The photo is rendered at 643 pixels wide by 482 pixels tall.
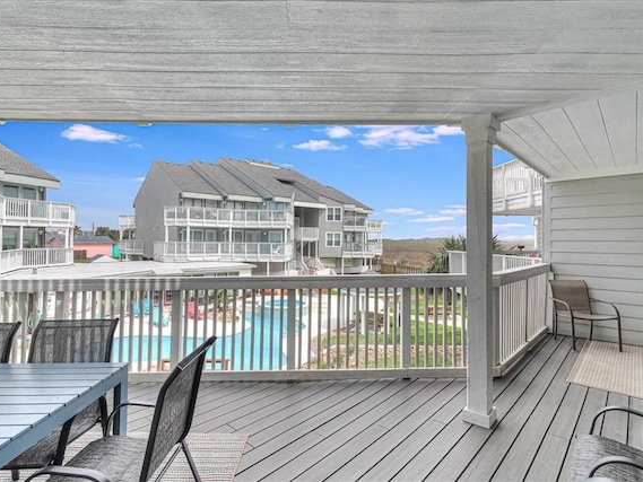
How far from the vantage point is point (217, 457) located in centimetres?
203

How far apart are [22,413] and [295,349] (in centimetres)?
223

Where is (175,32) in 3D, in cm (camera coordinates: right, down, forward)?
(-63, -89, 142)

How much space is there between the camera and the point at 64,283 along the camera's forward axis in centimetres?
297

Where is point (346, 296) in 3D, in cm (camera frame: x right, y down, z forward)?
(24, 54, 331)

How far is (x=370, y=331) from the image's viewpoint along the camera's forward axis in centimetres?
352

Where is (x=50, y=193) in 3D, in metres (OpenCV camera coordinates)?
(-4.70, -0.82, 5.64)

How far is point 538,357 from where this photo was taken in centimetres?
399

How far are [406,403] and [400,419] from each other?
0.28m

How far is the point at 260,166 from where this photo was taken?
11341 millimetres

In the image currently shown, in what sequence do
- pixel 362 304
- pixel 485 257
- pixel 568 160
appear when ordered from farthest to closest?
pixel 568 160, pixel 362 304, pixel 485 257

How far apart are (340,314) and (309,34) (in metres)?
2.51

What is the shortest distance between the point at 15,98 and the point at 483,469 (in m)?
3.74

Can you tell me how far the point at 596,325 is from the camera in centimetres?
474

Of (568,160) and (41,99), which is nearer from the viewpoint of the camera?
(41,99)

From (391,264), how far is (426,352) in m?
2.20

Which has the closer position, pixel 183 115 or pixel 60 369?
pixel 60 369

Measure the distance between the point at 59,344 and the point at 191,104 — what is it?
67.8 inches

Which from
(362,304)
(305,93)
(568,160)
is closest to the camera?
(305,93)

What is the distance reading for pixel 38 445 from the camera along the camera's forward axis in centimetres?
157

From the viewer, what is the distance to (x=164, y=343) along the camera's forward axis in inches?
130

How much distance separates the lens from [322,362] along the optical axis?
133 inches

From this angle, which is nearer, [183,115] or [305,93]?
[305,93]
